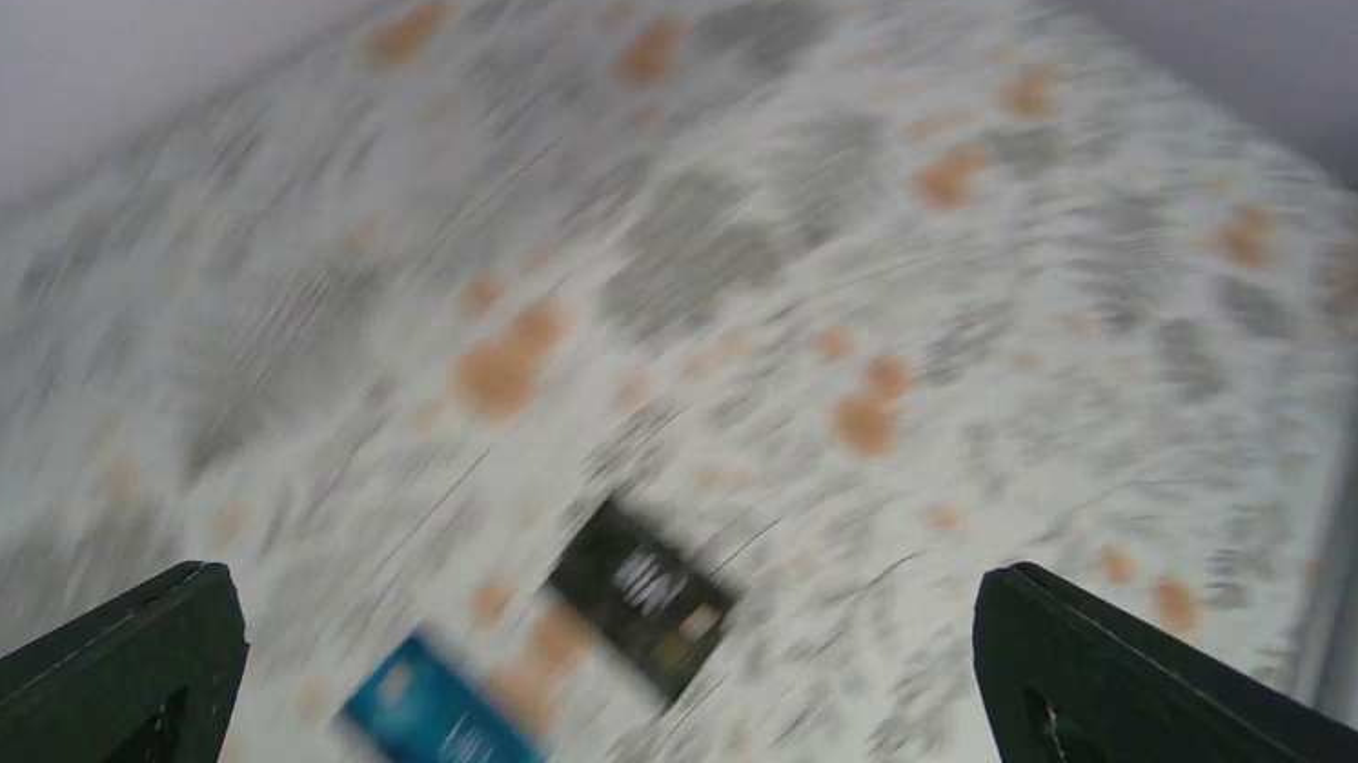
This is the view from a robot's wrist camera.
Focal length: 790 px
To crop this photo so the blue card @ x=423, y=712 is cut out but the black card @ x=627, y=579 stays in, which side should be trimmed: right or left? Format: JSON Answer: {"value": "left"}
Making a two-panel strip of the black card @ x=627, y=579 and the blue card @ x=423, y=712 arranged as they are in the photo, which panel goes on the left, the blue card @ x=423, y=712 or the black card @ x=627, y=579? Format: JSON Answer: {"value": "the blue card"}
